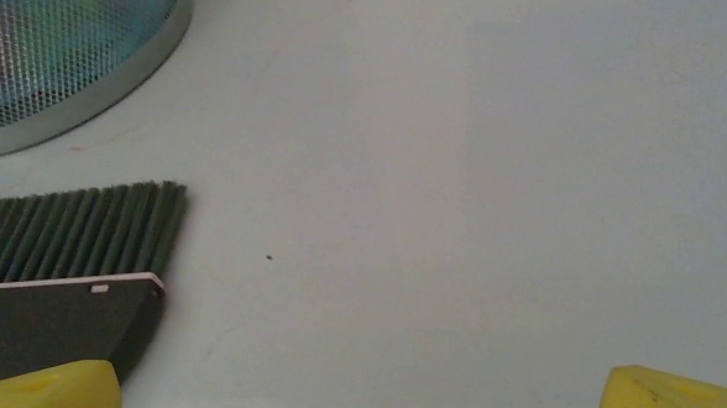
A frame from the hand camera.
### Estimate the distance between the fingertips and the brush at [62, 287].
Distance is 157 mm.

